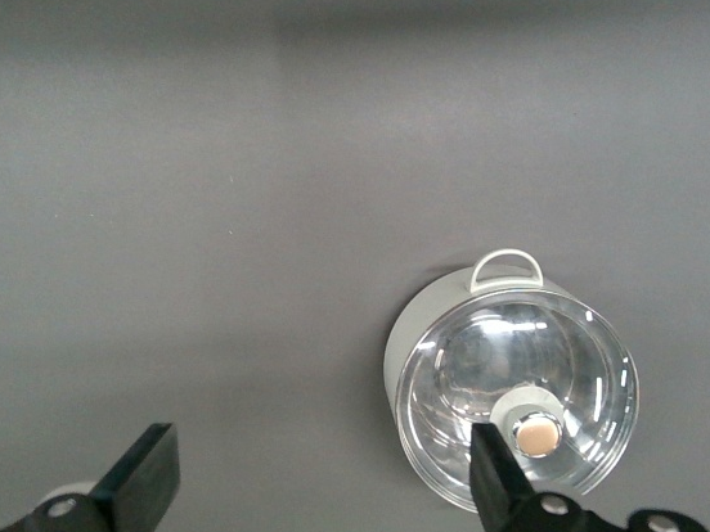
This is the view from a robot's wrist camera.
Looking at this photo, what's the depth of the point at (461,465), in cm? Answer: 52.7 centimetres
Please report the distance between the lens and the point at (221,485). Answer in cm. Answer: 64.4 centimetres
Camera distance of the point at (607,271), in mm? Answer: 609 millimetres
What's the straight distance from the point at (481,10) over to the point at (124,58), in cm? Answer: 40.5 centimetres
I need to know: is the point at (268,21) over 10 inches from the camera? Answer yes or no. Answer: yes
